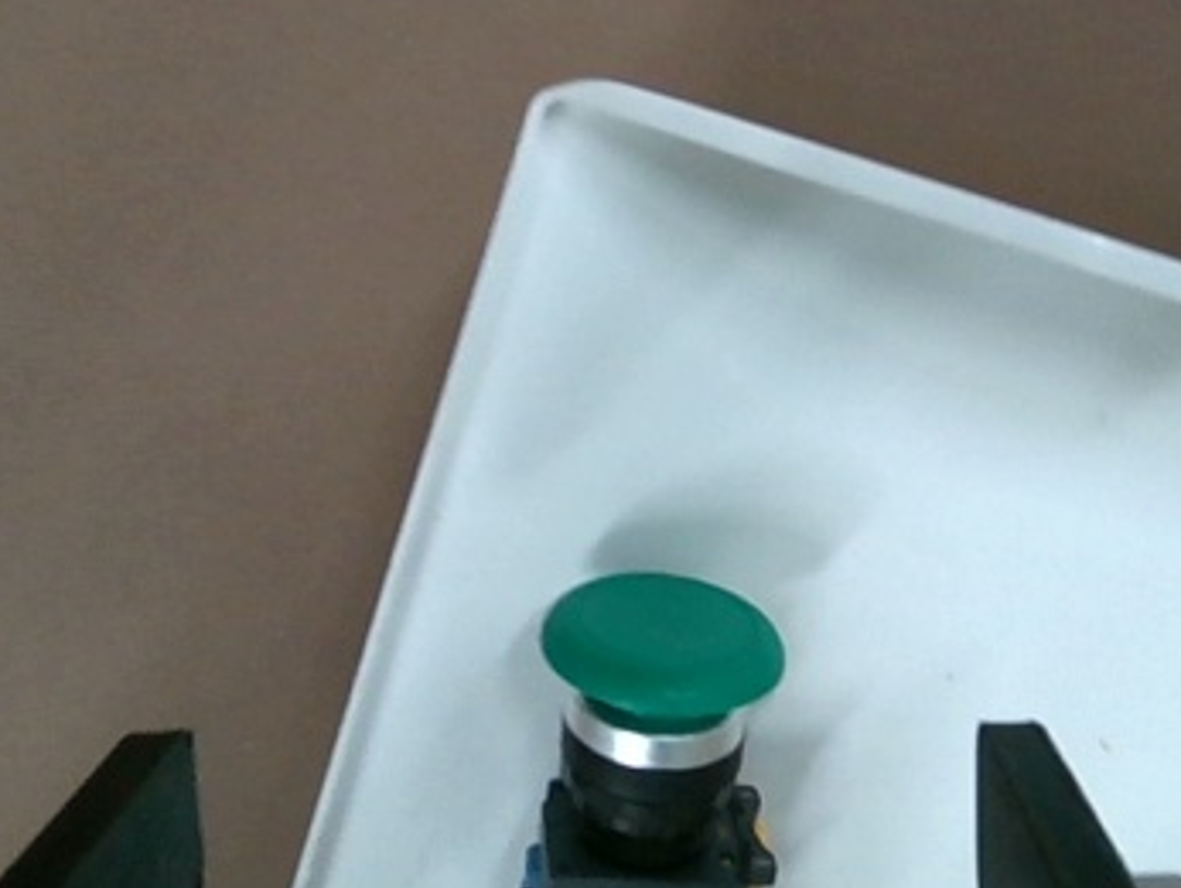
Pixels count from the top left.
| width of the green-capped button near 660,654 | 37 mm |
